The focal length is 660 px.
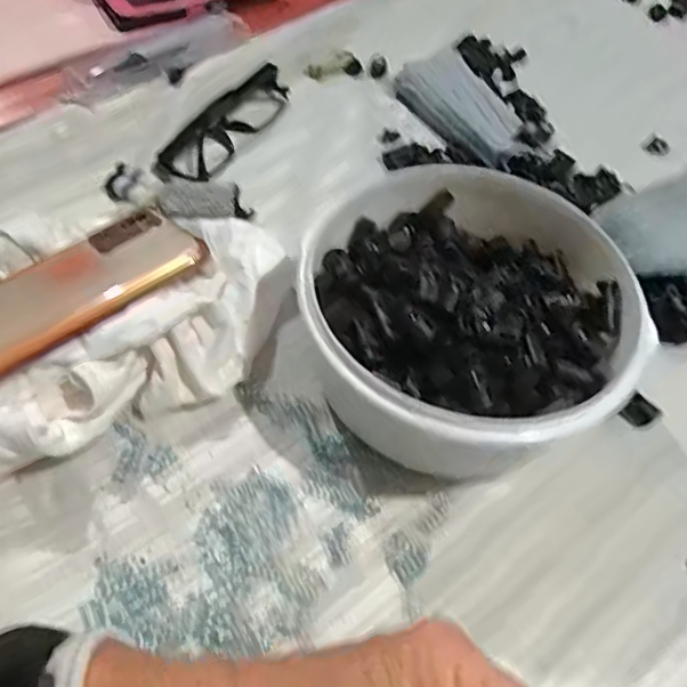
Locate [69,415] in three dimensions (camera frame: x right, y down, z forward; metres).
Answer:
(-0.136, 0.036, 0.319)

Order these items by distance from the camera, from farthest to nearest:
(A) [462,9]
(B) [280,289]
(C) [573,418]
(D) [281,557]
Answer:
(A) [462,9], (B) [280,289], (D) [281,557], (C) [573,418]

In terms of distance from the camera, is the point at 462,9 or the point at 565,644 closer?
the point at 565,644

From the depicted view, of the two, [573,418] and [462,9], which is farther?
[462,9]

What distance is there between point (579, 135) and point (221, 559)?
0.408 metres

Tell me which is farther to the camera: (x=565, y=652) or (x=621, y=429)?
(x=621, y=429)

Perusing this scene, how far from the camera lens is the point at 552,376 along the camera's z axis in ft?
1.030

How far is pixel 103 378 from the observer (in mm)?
316

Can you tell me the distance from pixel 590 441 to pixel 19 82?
0.487 metres

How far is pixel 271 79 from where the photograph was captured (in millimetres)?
493

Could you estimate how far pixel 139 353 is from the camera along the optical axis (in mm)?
333

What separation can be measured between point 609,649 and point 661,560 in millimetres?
51

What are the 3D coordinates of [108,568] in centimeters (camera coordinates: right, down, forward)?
(-10.6, 10.1, 29.8)

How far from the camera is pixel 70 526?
0.307m

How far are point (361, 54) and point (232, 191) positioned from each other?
0.670ft

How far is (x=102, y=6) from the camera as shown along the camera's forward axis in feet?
1.988

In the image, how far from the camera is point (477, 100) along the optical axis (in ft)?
1.640

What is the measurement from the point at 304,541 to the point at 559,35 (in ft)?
1.703

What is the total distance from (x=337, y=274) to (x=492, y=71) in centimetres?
31.5

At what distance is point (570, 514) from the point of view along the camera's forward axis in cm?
34.1

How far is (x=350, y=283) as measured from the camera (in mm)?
329

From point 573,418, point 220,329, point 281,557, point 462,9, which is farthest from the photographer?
point 462,9

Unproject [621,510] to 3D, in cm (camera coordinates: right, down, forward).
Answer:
(13.4, 8.0, 34.5)
